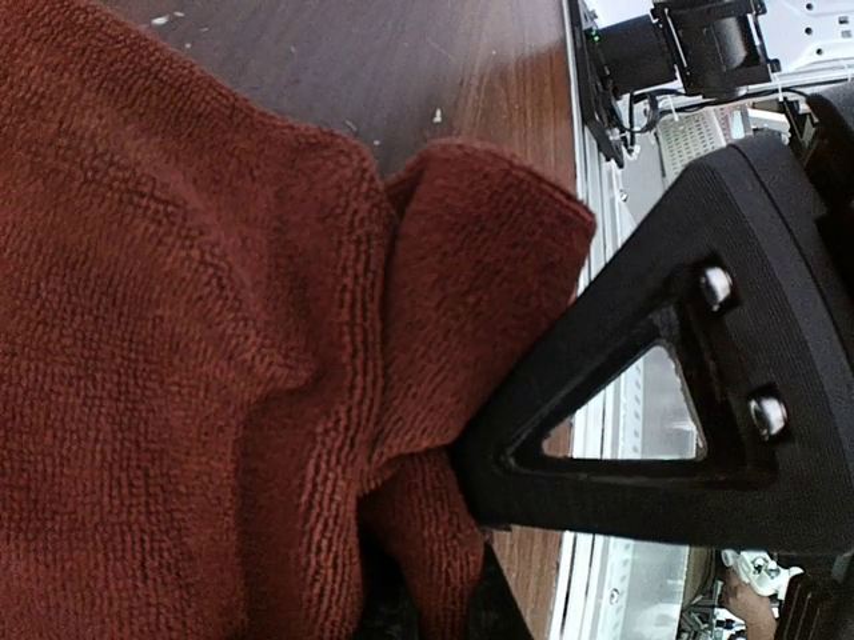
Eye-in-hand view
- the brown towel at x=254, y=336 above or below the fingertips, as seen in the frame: above
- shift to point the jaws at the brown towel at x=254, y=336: left: 0.03 meters; up: 0.06 meters
